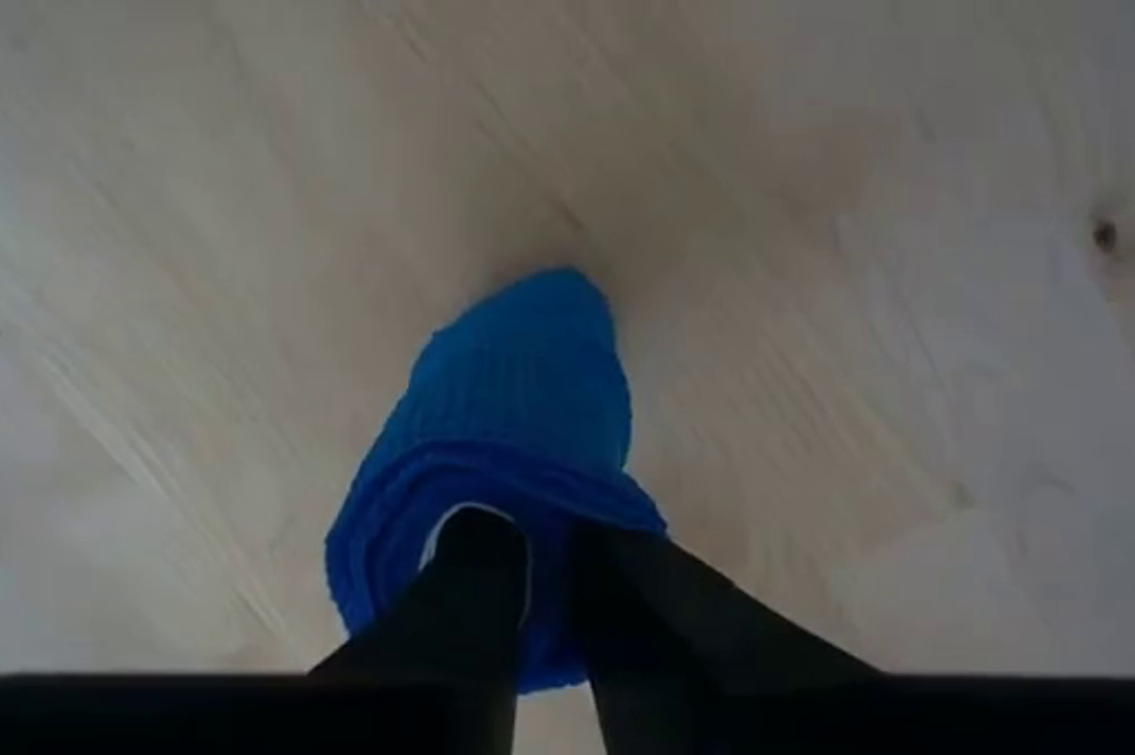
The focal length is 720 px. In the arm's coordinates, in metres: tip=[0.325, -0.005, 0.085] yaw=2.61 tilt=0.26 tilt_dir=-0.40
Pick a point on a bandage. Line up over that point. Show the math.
Bandage: at (491, 477)
Going straight down, the gripper lands at: (605, 363)
Gap right in the image ~ -0.006 m
Gap up in the image ~ 0.015 m (measured in the arm's xy plane; from this camera angle, the point appears below the landing spot)
Image right, in the arm's axes = (cos(yaw), sin(yaw)) = (cos(2.61), sin(2.61)) = (-0.862, 0.507)
Image up, in the arm's axes = (-sin(yaw), cos(yaw)) = (-0.507, -0.862)
Move = gap right * image right + gap up * image up = -0.006 * (-0.862, 0.507) + 0.015 * (-0.507, -0.862) = (-0.002, -0.016) m
New position = tip + move = (0.325, -0.005) + (-0.002, -0.016) = (0.323, -0.021) m
Distance to move = sqrt((-0.002)**2 + (-0.016)**2) = 0.016 m
Lined up already (within 0.02 m)? 0.016 < 0.02, so yes
